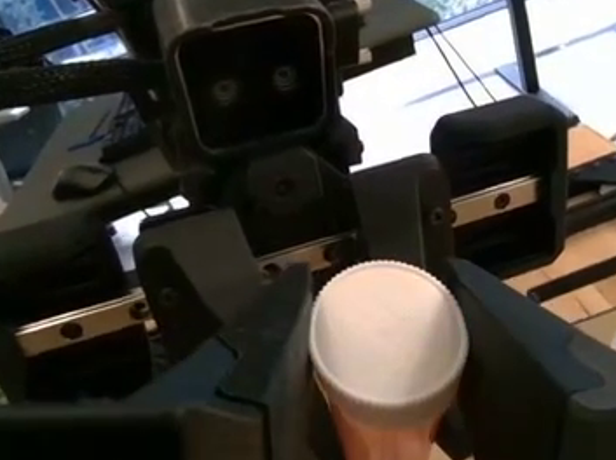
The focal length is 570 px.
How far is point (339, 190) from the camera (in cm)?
16.9
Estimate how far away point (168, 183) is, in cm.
86.7
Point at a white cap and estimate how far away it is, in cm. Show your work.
Position in the image: (390, 338)
Edge pixels: (388, 262), (388, 426)
Size in pixels = 426 − 262 = 164 px
Actual size ≈ 2.6 cm
Distance = focal length × actual size / size in pixels = 570 × 2.6 / 164 = 9.0 cm
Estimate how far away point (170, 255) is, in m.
0.149
